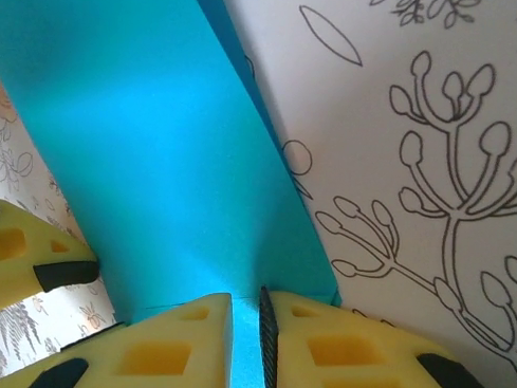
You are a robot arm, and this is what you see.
(1) how far to strafe and how far to raise or lower to aim at the teal paper at (x=133, y=103)
Answer in centimeters.
Solution: left: 2.9, then up: 3.9
(2) Project the fingertip-to-teal paper at (x=133, y=103) vector onto the approach axis: how long is it (centimeters)? Digits only.
Solution: 3.1
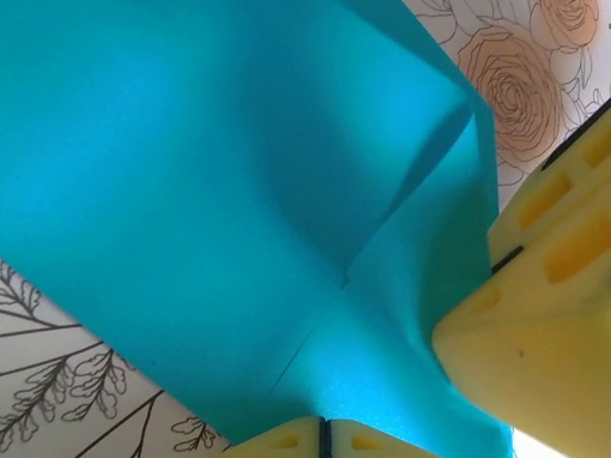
(3) how far to strafe and how far to raise or lower to aim at the teal paper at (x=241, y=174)
Answer in centimeters.
Solution: left: 1.6, then up: 4.9
(4) Project the fingertip-to-teal paper vector onto the approach axis: how long is it (centimeters)? Digits only.
Solution: 2.1
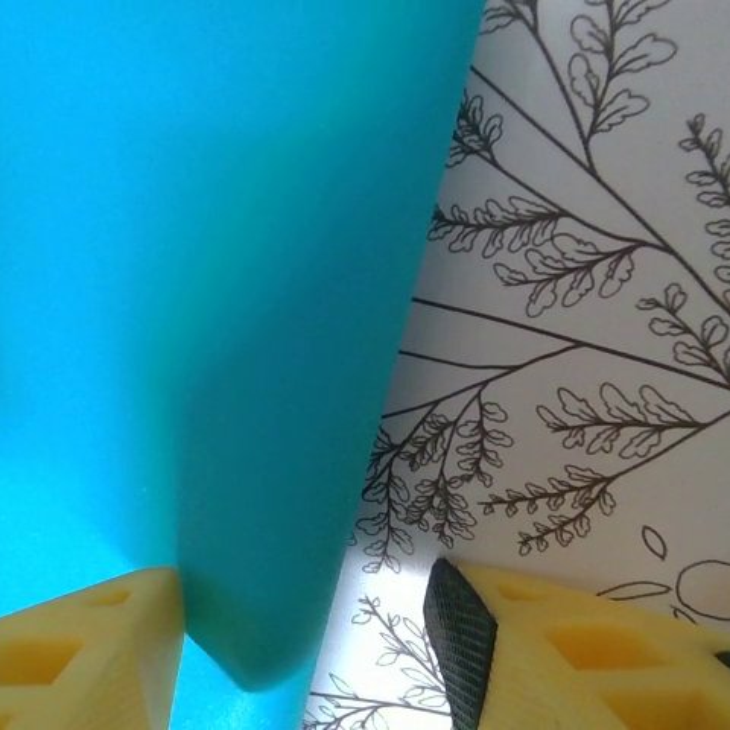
(5) how far to strafe and how far to raise or lower to aim at the paper at (x=583, y=434)
Answer in centimeters.
Solution: right: 3.5, then up: 3.0
